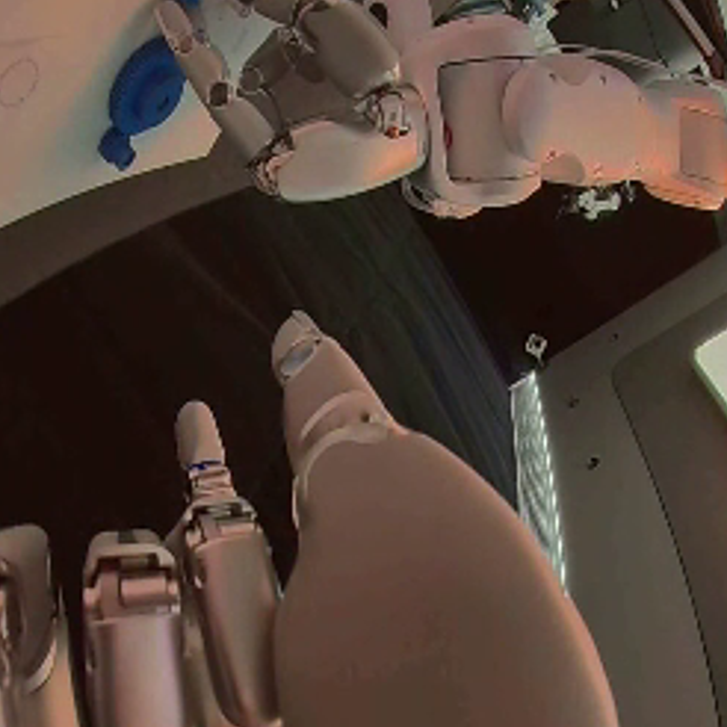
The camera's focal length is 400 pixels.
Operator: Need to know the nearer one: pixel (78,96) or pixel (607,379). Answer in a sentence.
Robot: Of the two, pixel (78,96) and pixel (607,379), the one nearest the camera is pixel (78,96).
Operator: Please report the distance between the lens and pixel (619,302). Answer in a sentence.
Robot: The estimated depth of pixel (619,302) from the camera is 2.90 meters.
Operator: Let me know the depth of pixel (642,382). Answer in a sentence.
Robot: The camera is separated from pixel (642,382) by 2.38 meters.
